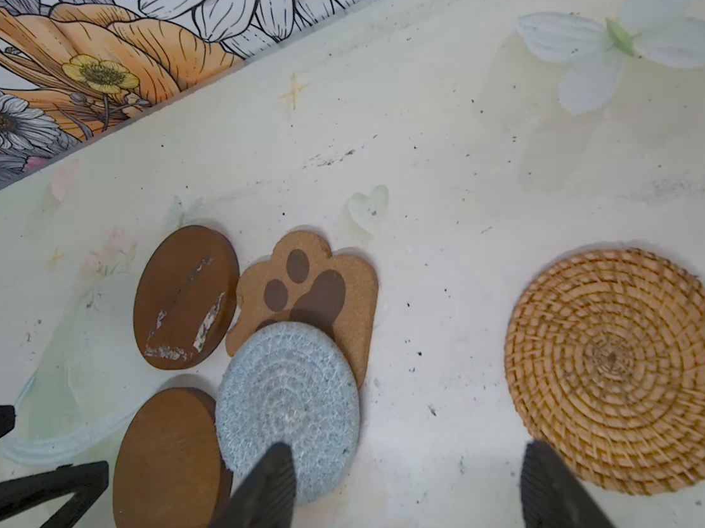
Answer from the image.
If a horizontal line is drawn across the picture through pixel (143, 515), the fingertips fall above it.
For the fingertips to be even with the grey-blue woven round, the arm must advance 0.137 m.
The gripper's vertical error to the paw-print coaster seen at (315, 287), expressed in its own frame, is 0.085 m down.
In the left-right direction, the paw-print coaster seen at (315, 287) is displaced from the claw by 0.061 m left.
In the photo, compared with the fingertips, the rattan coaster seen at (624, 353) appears higher.
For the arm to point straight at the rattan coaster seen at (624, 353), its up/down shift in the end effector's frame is 0.062 m down.
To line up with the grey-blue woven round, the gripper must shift left.
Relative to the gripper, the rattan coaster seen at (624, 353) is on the right.
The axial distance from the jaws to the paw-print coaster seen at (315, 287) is 0.185 m.
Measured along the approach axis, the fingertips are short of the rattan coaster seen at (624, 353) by 0.098 m.
